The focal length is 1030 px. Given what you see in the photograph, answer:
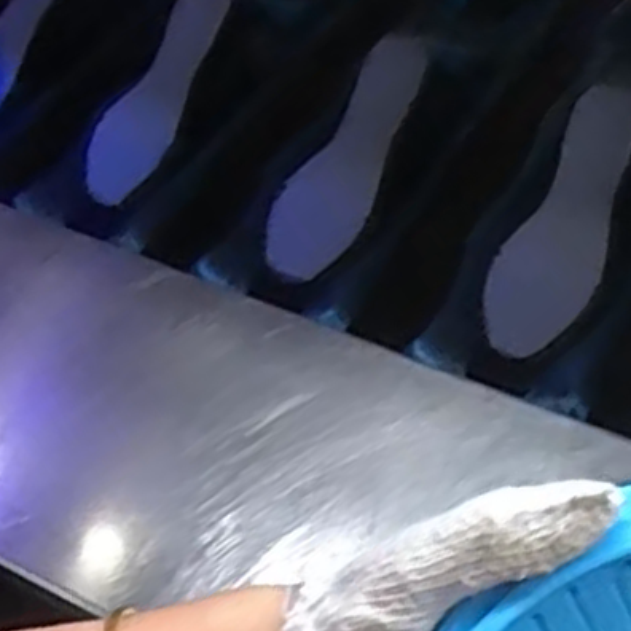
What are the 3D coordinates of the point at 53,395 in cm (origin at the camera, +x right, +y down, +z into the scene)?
(-18.4, 5.6, 74.8)

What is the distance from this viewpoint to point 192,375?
28.77 inches

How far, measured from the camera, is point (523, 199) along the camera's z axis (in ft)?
2.674

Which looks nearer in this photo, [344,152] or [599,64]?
[344,152]

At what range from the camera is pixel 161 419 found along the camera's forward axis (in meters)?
0.721

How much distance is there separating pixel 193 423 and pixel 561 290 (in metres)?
0.285

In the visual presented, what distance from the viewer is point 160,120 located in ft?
3.046

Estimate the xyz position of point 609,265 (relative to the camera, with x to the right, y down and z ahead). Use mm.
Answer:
(219, -37, 757)

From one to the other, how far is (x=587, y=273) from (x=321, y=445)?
0.795 ft

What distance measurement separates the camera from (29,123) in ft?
3.347

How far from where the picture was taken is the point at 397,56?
0.851 metres

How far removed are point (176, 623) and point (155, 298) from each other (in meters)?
0.437

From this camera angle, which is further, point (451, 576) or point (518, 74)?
point (518, 74)

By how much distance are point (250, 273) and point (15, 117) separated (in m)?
0.329

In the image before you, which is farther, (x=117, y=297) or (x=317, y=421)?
(x=117, y=297)

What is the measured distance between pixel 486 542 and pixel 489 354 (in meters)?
0.482

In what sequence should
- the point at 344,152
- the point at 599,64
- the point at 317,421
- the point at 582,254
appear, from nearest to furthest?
the point at 317,421, the point at 582,254, the point at 344,152, the point at 599,64

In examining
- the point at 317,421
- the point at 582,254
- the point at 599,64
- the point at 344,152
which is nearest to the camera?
the point at 317,421

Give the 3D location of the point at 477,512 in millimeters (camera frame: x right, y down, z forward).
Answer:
(48, 58, 306)

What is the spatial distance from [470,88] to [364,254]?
0.241 m

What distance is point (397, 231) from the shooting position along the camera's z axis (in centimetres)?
84.0

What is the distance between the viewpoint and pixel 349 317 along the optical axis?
80.7 centimetres

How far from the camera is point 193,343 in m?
0.748
